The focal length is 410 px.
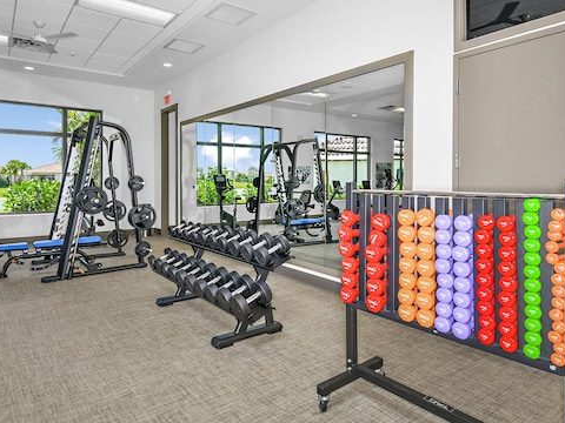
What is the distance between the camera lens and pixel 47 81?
7605 millimetres

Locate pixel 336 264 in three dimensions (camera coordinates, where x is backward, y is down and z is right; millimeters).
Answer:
(-4521, 592, 591)

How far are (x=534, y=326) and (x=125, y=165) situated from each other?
8.17 metres

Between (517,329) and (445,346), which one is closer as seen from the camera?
(517,329)

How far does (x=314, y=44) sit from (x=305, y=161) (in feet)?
4.63

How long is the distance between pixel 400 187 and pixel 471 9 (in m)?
1.48

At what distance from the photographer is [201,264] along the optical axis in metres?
3.59

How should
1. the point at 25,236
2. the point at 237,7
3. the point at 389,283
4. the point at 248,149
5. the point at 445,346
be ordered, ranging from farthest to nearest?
the point at 25,236
the point at 248,149
the point at 237,7
the point at 445,346
the point at 389,283

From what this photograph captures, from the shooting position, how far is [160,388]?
234 cm

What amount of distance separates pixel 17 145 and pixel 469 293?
839 cm

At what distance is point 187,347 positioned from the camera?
115 inches

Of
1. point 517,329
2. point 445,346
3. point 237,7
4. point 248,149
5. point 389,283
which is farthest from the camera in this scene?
point 248,149

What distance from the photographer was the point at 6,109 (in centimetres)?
747

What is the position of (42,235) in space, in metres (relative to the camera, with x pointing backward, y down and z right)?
(-7.69, 0.46, -4.55)

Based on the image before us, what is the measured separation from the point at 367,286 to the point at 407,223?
16.5 inches

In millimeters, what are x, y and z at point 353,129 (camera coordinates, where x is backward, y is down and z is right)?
(-4508, -900, 783)

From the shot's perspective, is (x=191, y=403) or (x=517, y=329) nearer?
(x=517, y=329)

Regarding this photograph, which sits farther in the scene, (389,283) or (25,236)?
(25,236)

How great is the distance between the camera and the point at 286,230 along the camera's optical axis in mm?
5685

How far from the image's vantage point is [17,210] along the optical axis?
25.0 ft

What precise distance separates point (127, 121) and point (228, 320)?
6.37 metres

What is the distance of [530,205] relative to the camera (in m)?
1.65

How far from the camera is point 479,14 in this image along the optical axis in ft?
10.1
